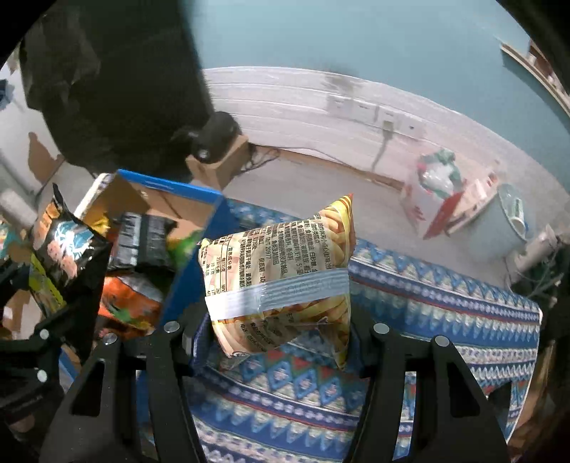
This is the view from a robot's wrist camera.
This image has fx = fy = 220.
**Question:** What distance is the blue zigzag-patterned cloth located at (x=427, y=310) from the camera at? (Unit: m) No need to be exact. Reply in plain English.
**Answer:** Its depth is about 0.25 metres.

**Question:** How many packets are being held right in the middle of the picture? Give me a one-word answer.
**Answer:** One

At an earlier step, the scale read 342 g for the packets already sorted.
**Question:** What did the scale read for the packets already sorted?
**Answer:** 342 g

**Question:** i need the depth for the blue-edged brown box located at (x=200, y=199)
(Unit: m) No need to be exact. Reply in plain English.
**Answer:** Somewhere near 0.26 metres.

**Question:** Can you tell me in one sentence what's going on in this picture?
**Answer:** A robot's black gripper holds a shiny snack packet above a patterned cloth, while another gripper at the left holds a dark packet by a box of packets.

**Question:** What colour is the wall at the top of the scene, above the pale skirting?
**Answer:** Light blue

